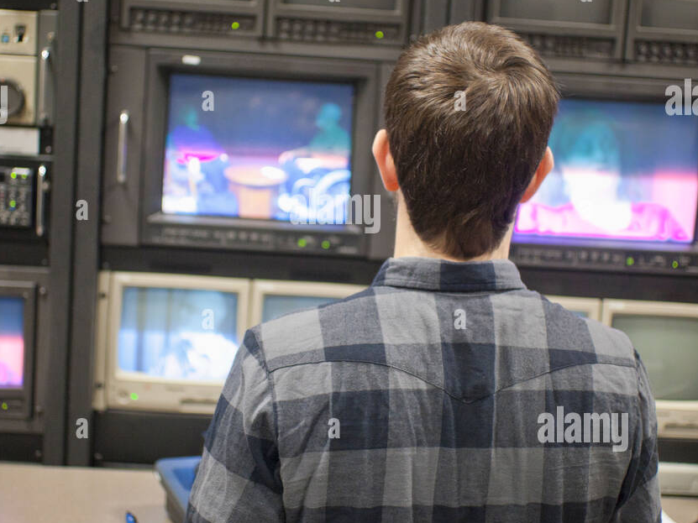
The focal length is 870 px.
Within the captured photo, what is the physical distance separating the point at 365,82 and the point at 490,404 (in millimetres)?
1207

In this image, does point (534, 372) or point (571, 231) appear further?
point (571, 231)

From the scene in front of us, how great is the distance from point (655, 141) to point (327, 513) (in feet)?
4.72

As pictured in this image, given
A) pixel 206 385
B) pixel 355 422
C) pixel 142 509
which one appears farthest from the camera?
pixel 206 385

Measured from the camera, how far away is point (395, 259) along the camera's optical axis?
832 millimetres

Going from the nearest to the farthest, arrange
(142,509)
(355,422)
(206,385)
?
(355,422), (142,509), (206,385)

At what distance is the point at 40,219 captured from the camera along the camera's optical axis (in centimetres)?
186

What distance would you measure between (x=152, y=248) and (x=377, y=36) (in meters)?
0.68

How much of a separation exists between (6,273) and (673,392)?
152 centimetres

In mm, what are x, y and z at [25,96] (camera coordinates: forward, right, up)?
(1856, -697, 357)

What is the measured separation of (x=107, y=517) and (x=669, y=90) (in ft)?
4.73

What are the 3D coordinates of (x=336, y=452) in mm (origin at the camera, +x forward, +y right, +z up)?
(776, -11, -171)

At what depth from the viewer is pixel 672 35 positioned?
1873 millimetres

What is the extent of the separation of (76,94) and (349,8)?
61cm

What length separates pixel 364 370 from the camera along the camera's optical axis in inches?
30.5

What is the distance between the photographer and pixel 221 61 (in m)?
1.84

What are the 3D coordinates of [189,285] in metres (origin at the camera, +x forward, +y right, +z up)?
(1.91, -0.35, -0.05)

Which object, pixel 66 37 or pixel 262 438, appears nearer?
pixel 262 438

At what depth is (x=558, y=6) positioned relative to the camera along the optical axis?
1884mm

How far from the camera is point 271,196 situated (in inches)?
75.8

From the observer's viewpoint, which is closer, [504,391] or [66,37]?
[504,391]

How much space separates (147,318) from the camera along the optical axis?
1.94m

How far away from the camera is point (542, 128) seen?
0.81 m
